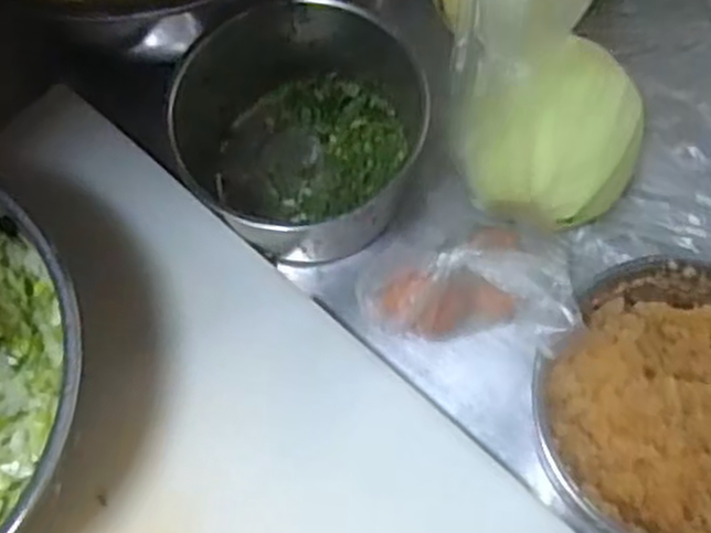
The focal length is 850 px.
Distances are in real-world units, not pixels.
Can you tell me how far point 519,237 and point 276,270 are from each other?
158 millimetres

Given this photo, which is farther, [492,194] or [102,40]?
[102,40]

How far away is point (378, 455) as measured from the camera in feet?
1.68

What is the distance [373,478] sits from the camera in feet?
1.67

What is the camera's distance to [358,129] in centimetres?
58.6

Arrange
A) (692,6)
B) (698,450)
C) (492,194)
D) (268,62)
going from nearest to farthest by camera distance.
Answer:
(698,450) → (492,194) → (268,62) → (692,6)

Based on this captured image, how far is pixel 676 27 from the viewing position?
2.001 ft

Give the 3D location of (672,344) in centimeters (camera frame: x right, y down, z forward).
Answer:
(18.4, 4.6, 49.4)

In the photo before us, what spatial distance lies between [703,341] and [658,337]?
2.5cm

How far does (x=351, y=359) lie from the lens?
0.53 m

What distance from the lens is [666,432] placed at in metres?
0.45

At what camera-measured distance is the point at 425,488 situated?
50.8 cm

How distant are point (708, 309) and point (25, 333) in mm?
382

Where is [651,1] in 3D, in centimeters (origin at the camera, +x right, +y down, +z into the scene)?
(21.7, -19.4, 61.7)

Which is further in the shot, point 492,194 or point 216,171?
point 216,171

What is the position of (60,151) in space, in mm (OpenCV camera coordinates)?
(-195, -76, 566)

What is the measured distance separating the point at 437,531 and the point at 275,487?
99mm

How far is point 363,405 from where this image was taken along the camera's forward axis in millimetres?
518

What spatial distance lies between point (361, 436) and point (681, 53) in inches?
13.93

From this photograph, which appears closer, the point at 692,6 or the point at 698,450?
the point at 698,450

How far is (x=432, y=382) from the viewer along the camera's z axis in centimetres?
54.0

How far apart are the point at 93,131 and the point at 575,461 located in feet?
1.23

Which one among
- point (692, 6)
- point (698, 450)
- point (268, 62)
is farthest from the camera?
point (692, 6)
